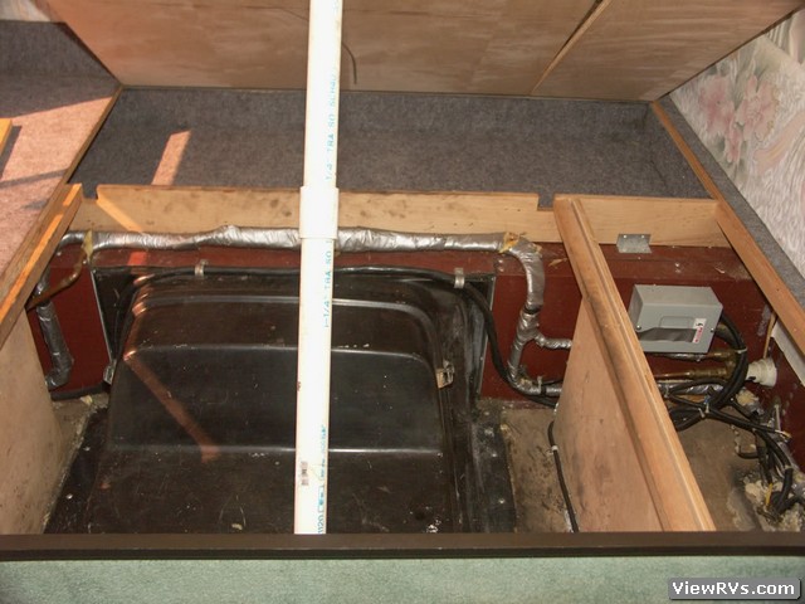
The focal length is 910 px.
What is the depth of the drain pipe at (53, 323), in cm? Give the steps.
Edge pixels: (43, 273), (63, 386)
True span ~ 23.4 cm
Apparent span = sqrt((63 - 43)**2 + (386 - 273)**2) = 115 px
Distance = focal length * true span / apparent span = 910 * 23.4 / 115 = 185.2 cm
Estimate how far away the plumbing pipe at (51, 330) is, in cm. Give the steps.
Edge pixels: (45, 270), (63, 385)
True span ~ 23.8 cm
Apparent span = sqrt((63 - 45)**2 + (385 - 270)**2) = 116 px
Distance = focal length * true span / apparent span = 910 * 23.8 / 116 = 186.7 cm
